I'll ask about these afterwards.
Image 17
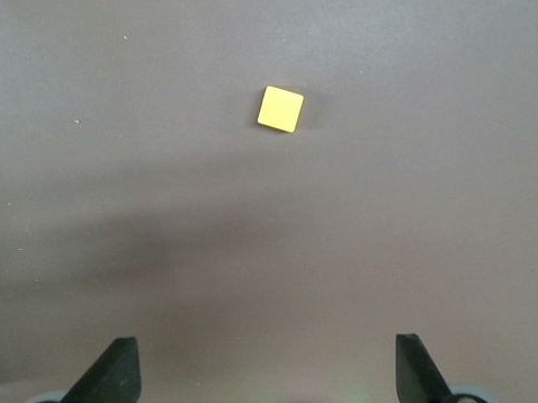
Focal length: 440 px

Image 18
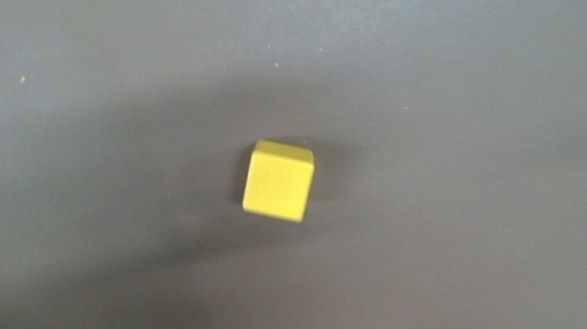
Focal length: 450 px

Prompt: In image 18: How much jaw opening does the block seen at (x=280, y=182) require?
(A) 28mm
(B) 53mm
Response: B

